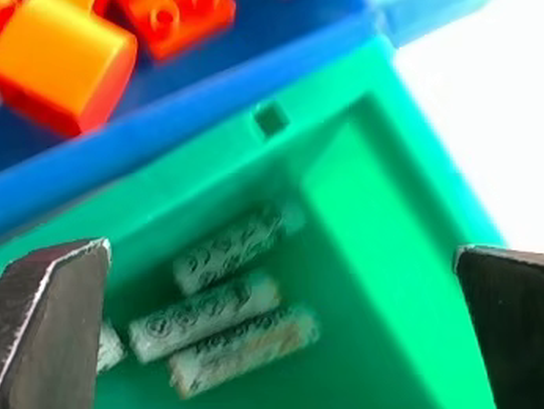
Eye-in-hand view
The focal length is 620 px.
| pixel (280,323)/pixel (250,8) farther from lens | pixel (250,8) |
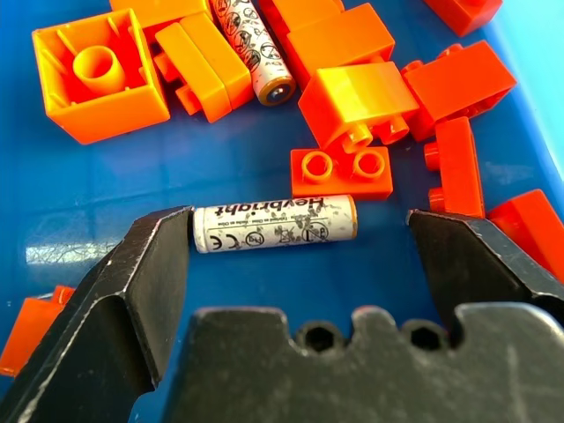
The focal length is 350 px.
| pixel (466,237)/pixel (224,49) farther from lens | pixel (224,49) |
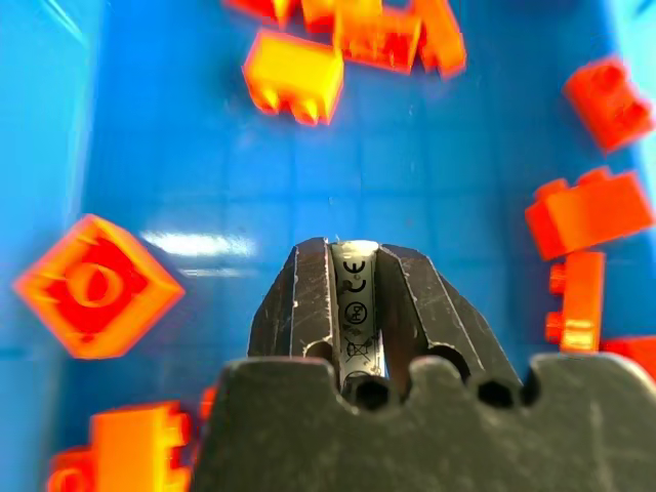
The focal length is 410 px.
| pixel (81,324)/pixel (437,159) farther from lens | pixel (437,159) |
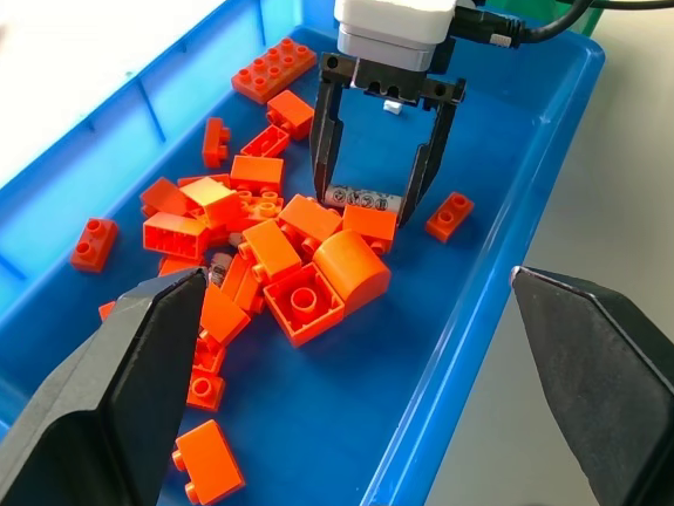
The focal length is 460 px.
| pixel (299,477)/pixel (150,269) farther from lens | pixel (150,269) |
